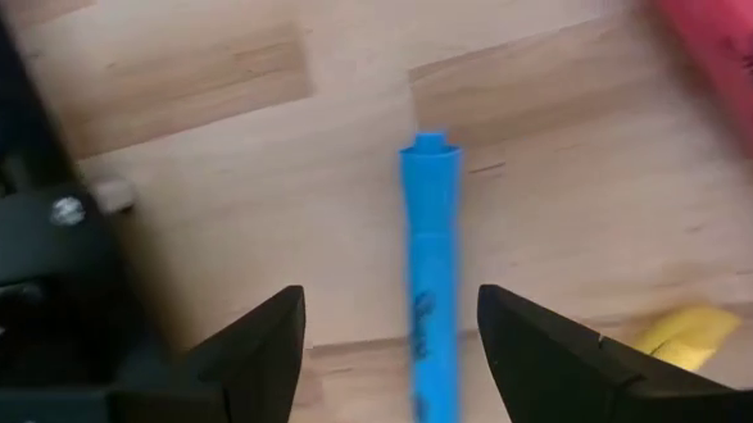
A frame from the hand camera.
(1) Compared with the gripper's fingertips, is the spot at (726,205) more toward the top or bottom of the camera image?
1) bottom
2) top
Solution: 2
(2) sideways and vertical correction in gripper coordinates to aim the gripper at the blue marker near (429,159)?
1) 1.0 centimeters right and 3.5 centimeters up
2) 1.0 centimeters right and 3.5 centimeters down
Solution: 1
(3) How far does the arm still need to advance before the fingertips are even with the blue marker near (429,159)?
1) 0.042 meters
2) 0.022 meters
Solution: 2
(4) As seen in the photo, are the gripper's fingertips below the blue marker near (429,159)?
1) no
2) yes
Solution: 2
